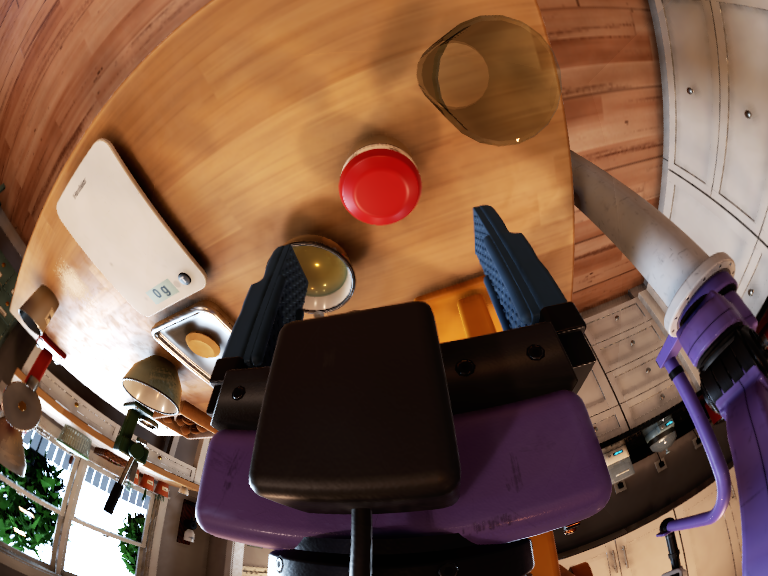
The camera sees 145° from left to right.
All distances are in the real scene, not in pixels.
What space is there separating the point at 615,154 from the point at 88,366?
2103mm

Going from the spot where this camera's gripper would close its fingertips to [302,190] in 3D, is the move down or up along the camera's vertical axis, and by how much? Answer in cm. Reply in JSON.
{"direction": "up", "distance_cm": 7.0}

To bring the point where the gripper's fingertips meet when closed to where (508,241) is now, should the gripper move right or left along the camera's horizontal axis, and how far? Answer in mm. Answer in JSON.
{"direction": "right", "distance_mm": 50}

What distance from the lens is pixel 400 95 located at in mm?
213

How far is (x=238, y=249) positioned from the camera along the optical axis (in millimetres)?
306

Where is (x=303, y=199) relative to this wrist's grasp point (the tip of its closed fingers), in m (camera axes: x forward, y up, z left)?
(0.116, 0.062, 0.077)

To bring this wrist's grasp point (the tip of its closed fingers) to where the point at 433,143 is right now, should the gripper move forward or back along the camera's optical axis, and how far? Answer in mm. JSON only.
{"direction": "forward", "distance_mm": 85}

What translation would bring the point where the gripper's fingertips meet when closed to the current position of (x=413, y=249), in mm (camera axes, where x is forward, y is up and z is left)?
(159, 19, -31)

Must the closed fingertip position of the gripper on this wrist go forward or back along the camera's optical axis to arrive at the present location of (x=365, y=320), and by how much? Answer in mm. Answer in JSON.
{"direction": "back", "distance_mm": 102}

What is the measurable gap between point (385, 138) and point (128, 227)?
0.979 ft

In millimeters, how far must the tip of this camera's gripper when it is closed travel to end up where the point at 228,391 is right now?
106

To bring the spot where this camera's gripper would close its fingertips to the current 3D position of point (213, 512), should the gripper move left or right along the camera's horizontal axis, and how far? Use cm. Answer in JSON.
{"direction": "left", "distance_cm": 3.9}

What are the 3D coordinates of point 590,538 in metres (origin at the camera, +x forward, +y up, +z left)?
(1.091, -1.547, -1.275)

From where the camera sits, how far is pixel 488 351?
69mm

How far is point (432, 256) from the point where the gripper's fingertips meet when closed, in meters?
0.174

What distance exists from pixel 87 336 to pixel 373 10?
0.735 m

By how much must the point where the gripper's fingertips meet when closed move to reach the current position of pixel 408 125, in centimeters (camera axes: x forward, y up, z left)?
(7.4, 11.6, -2.0)

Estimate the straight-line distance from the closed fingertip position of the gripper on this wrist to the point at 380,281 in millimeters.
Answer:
187

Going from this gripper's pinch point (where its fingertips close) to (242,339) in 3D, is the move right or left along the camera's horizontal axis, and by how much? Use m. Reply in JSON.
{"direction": "left", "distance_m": 0.053}

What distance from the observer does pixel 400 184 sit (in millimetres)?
204
